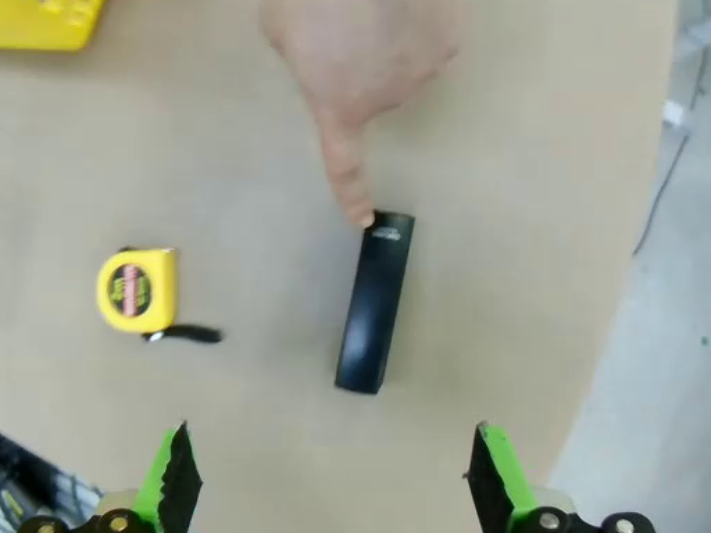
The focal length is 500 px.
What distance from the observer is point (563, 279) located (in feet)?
1.100

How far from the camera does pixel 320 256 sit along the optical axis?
347 mm

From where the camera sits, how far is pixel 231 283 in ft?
1.159

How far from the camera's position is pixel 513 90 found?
12.97 inches

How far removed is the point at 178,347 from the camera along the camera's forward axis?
14.17 inches

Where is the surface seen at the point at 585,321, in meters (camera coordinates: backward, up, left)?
(-0.336, -0.038, -0.165)

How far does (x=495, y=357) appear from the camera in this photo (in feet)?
1.122

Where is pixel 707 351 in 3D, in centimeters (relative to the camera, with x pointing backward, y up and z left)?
(-120.4, -23.7, -102.9)

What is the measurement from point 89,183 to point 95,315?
10.6 centimetres

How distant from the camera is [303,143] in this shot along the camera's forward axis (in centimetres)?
34.3

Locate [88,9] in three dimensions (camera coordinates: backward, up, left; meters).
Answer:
(-0.319, 0.204, 0.205)

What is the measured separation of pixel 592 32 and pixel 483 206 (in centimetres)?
16.2

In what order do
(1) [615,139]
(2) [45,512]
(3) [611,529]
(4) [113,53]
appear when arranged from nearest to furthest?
(3) [611,529] → (1) [615,139] → (4) [113,53] → (2) [45,512]

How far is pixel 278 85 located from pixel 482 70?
0.474 ft

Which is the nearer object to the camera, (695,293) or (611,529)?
(611,529)

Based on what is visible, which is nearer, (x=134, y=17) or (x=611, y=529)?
(x=611, y=529)

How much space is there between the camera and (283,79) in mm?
341

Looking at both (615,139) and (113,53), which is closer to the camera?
(615,139)

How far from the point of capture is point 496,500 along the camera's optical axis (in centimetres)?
12.0

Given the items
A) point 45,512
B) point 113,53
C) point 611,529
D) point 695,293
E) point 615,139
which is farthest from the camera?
point 695,293

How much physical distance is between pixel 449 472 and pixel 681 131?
1.305 m

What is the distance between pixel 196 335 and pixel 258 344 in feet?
0.152

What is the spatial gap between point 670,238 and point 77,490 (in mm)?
1441
